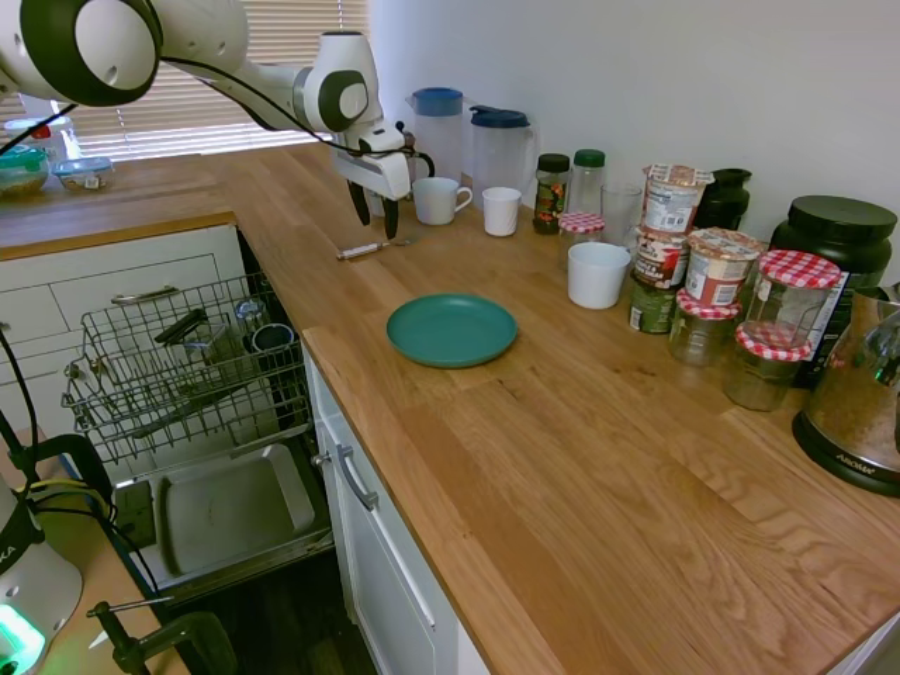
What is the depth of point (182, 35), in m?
0.565
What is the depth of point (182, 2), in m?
0.545
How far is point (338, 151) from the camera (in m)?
1.013
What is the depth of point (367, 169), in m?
0.957
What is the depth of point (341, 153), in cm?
101.0
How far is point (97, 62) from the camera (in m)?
0.445
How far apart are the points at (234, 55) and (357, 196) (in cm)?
44.1
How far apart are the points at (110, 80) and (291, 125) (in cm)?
39.9
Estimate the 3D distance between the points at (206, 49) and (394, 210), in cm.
44.7
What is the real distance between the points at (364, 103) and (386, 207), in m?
0.190
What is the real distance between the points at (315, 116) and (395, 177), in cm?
16.7
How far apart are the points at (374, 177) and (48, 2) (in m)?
0.561
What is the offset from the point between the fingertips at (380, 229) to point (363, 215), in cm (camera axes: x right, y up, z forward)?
-3.4, 2.9, 0.8
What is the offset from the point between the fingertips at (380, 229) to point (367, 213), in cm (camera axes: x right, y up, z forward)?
-2.7, 3.6, 1.2
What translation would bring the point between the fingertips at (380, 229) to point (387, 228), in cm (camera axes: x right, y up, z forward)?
1.9, -0.7, -4.9
